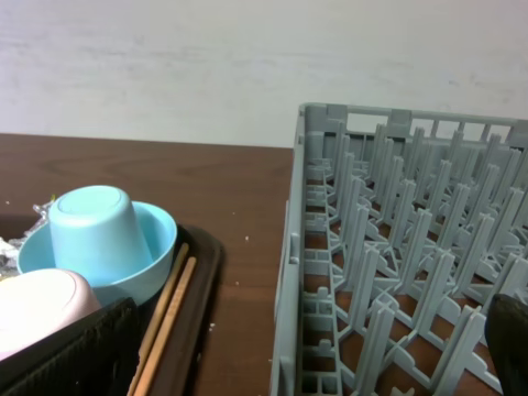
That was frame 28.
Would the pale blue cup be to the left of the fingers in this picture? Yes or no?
Yes.
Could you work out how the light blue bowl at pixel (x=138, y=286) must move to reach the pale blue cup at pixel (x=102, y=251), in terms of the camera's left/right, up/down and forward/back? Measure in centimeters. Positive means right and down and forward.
(-2.3, -2.8, -0.9)
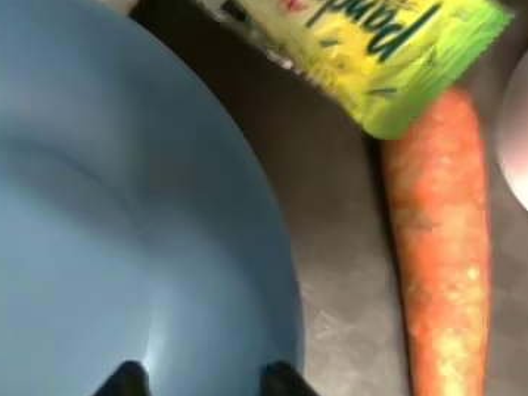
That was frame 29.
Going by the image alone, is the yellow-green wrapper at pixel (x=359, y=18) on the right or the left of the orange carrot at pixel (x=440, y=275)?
left
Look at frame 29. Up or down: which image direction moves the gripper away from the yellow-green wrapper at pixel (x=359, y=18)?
down
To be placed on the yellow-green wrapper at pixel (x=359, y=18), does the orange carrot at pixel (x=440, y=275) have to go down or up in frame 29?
up
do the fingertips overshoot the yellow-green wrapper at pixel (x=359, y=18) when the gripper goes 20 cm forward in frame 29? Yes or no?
Yes.
